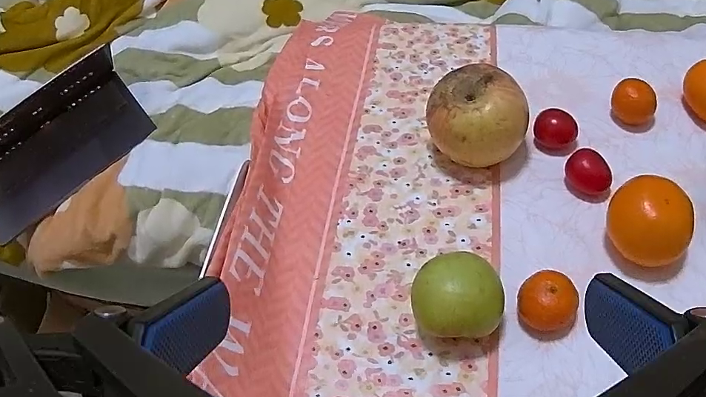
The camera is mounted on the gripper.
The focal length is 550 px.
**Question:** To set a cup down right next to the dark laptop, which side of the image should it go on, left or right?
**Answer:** left

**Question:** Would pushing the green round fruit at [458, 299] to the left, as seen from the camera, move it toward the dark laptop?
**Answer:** yes

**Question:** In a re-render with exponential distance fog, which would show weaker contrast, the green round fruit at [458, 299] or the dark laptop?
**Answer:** the dark laptop

